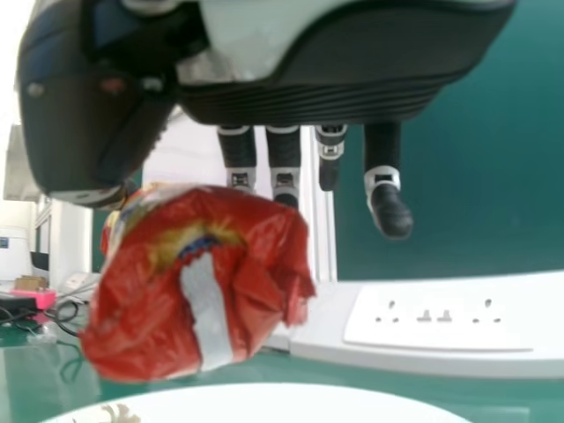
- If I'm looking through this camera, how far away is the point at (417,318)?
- 34.2cm.
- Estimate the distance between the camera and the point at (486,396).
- 23.2cm.
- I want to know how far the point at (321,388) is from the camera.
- 25.0cm.
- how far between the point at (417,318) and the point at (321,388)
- 14.7cm.
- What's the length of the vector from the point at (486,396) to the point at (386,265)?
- 24.3cm.
